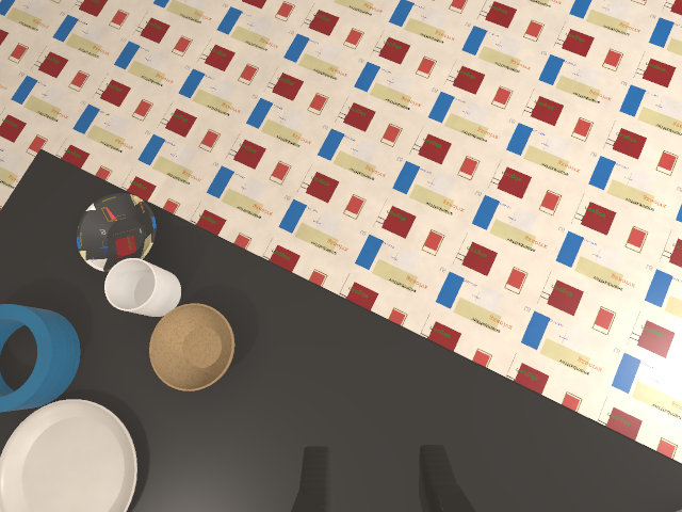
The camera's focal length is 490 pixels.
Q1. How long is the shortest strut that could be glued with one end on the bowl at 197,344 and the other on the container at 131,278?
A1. 0.4 inches

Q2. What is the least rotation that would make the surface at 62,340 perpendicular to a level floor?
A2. 0°

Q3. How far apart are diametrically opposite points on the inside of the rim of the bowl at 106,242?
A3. 3.2 inches

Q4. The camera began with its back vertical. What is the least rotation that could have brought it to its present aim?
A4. 77°

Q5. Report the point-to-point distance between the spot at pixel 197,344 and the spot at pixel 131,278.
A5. 3.9 inches

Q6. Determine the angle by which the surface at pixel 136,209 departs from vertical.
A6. 44°

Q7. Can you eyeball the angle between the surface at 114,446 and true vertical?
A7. 89°

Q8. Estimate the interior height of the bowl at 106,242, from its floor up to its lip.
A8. 0.8 inches

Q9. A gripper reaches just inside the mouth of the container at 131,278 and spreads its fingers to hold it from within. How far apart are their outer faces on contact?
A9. 1.9 inches

